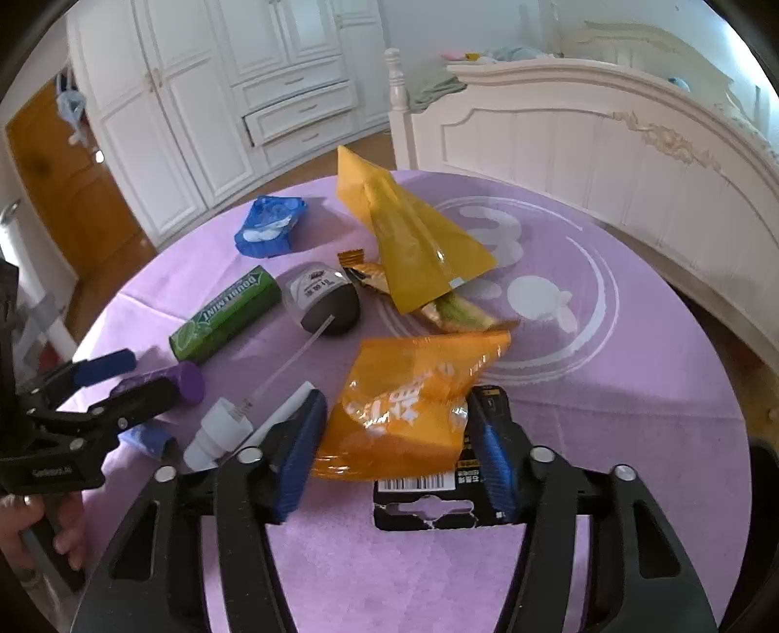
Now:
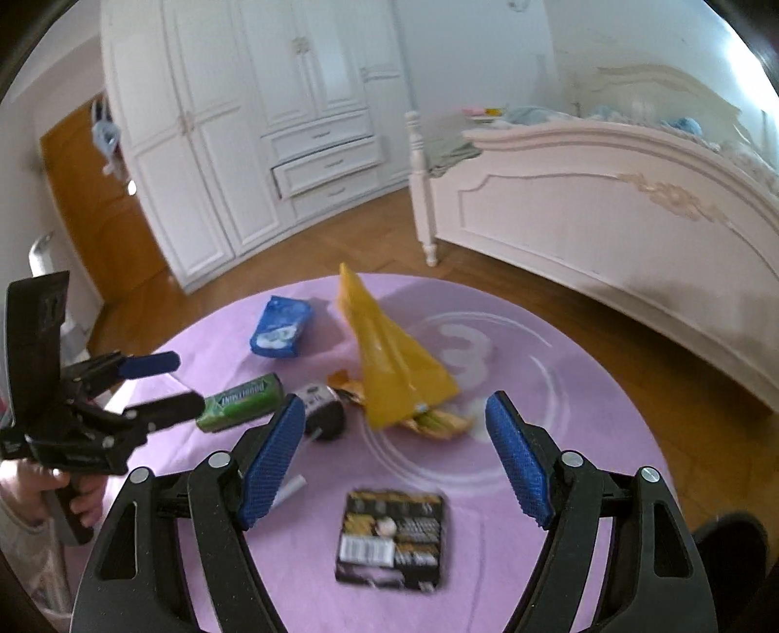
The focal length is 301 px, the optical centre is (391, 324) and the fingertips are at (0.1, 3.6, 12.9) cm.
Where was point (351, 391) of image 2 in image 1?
[366, 273]
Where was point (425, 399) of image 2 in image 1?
[460, 274]
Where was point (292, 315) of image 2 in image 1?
[284, 212]
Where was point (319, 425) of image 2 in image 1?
[331, 313]
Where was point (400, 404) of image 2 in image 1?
[430, 282]
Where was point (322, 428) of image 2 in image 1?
[334, 315]
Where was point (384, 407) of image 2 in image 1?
[411, 285]
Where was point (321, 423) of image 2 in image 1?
[333, 312]
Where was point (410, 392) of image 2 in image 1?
[441, 267]
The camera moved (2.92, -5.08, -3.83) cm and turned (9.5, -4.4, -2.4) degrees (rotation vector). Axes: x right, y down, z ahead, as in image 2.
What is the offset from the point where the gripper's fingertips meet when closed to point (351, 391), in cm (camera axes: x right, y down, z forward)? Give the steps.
Match in image 1: (366, 273)
Lens distortion: small
Without the rotation = (366, 273) rotated by (-9.5, 4.4, 2.4) degrees = (390, 323)
Shift in y = 323 − 391 = -68 px
Pixels from centre = 323 − 324 = -1 px
Depth = (focal length × move down − pixels from centre × move ahead) ÷ shift = (301 × (-5.08) − (-1) × (-3.83)) ÷ (-68) = (-1529.08 − 3.83) ÷ (-68) = -1532.91 ÷ (-68) = 22.5 cm
Right of the camera = (x − centre x) × depth ÷ focal length = (351 − 391) × 22.5 ÷ 301 = -3.0 cm
Down from the camera = (y − centre y) × depth ÷ focal length = (391 − 324) × 22.5 ÷ 301 = 5.0 cm
From the fingertips = (right, down, depth) − fingertips = (-3.0, 5.0, 22.5) − (0.1, 3.6, 12.9) = (-3.1, 1.4, 9.6) cm
Between the fingers? no
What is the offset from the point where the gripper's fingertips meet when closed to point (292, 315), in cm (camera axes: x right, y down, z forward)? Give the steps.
Match in image 1: (284, 212)
Lens distortion: too large to triangulate
Depth ≈ 29.2 cm
Right of the camera ≈ -9.9 cm
Down from the camera ≈ -0.9 cm
From the fingertips = (right, down, depth) − fingertips = (-9.9, -0.9, 29.2) − (0.1, 3.6, 12.9) = (-10.0, -4.5, 16.3) cm
Between the fingers? no
